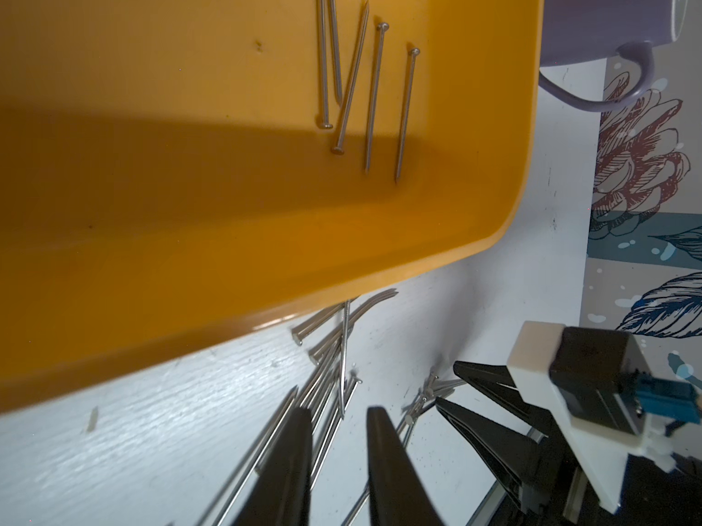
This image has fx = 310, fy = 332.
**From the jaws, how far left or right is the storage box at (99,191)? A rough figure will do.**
78 millimetres to the left

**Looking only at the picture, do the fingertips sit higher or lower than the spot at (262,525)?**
higher

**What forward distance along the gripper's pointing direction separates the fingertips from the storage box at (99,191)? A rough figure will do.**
33 millimetres

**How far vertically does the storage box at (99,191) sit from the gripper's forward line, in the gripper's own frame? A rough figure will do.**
58 millimetres up

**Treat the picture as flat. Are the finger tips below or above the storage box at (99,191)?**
below

